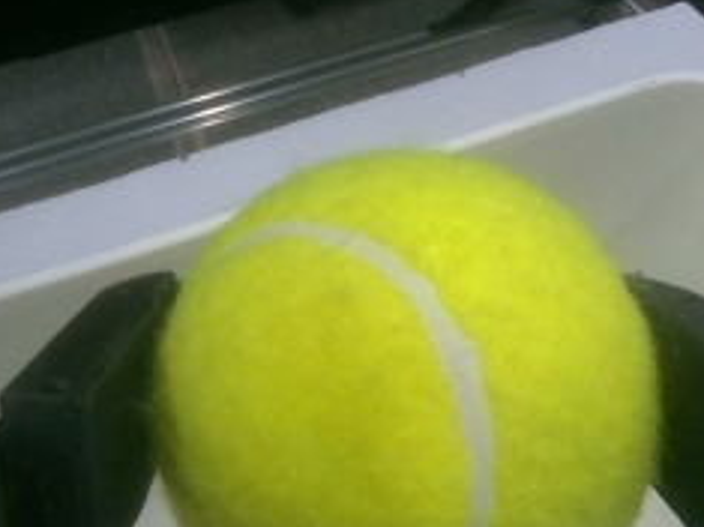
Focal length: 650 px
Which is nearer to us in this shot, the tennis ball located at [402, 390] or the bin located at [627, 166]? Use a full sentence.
Between the tennis ball located at [402, 390] and the bin located at [627, 166], the one that comes first in depth is the tennis ball.
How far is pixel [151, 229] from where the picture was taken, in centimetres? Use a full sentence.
Seen from the camera, pixel [151, 229] lies at a depth of 24.4 centimetres.
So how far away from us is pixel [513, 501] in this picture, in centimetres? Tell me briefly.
From the lens, pixel [513, 501] is about 7.1 centimetres away.
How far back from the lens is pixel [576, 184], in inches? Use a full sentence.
Relative to the camera, pixel [576, 184] sits at a depth of 6.5 inches.
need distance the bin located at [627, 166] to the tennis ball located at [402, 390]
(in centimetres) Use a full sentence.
The Euclidean distance from the bin located at [627, 166] to the tennis ball located at [402, 390] measures 12.1 centimetres.
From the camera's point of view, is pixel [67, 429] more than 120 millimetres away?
nope
